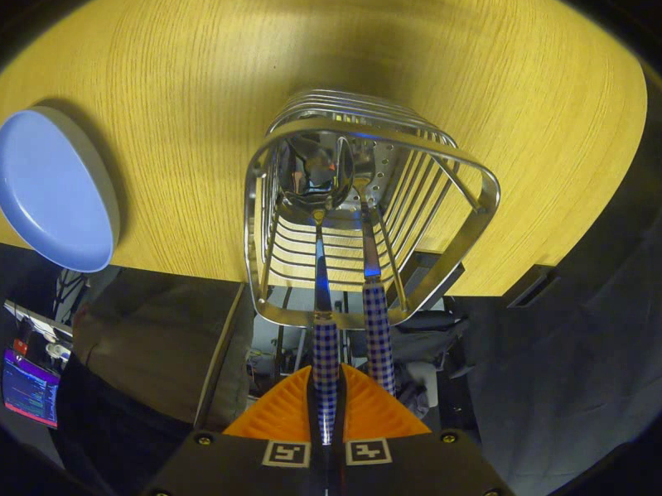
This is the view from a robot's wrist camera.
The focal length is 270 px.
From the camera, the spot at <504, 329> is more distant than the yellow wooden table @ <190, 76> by 64.5 centimeters.
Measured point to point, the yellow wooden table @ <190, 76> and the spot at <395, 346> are 104.0 centimeters apart.
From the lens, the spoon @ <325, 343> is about 11.8 centimeters away.
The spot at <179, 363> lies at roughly 30.4 centimeters from the camera.
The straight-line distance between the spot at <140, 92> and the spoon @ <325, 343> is 22.4 centimeters.
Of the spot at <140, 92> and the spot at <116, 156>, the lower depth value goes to the spot at <140, 92>.
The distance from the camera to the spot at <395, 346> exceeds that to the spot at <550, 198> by 74.7 centimeters.
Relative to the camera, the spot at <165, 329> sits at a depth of 34.5 centimeters.
